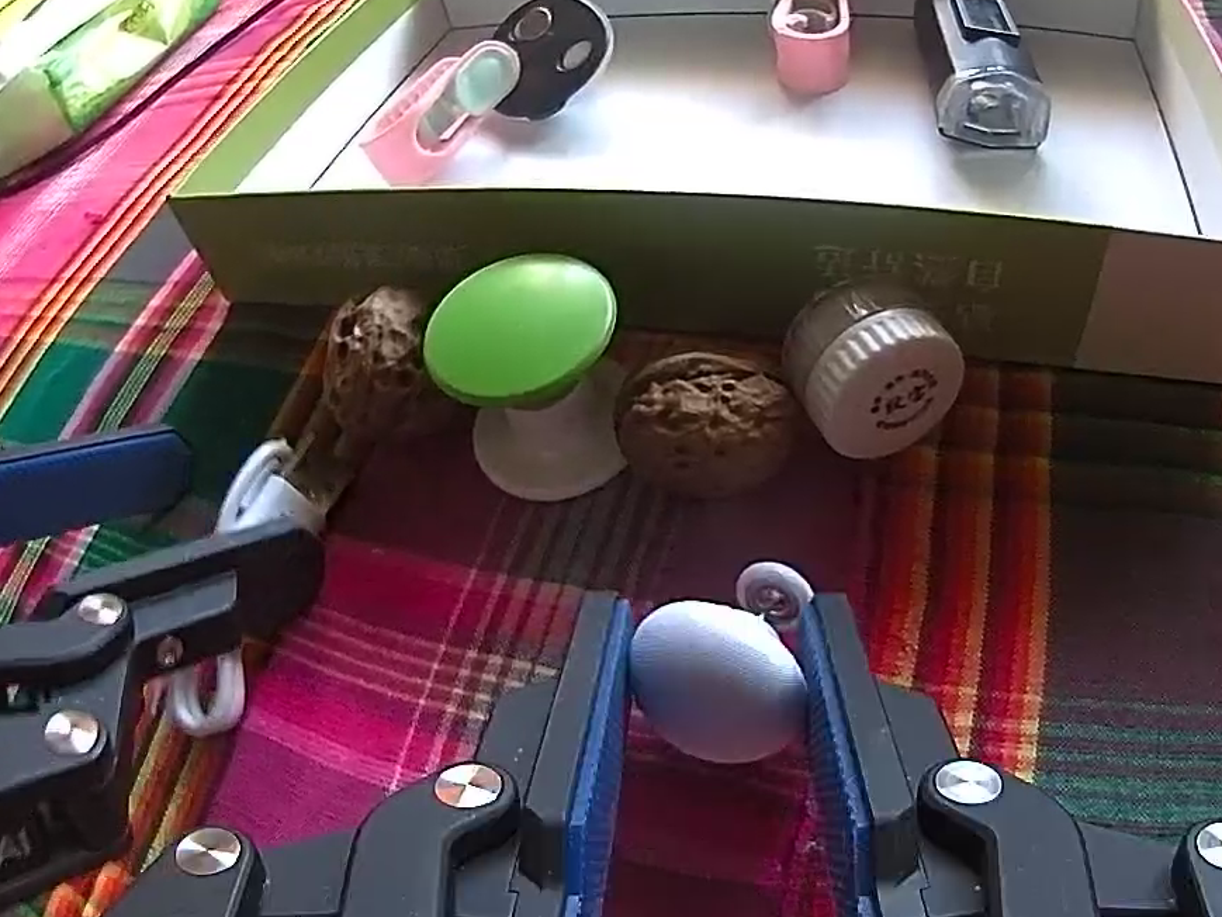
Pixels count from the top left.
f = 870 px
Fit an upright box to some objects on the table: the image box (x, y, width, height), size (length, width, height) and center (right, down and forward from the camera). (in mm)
- white round cap: [799, 307, 167, 153], [27, 9, 28], [45, -9, 136] mm

